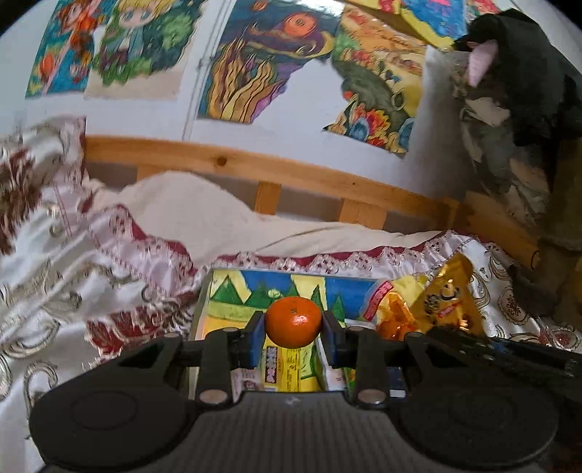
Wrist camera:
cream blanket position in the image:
(204,211)
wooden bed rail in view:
yes
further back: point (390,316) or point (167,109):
point (167,109)
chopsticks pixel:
not in view
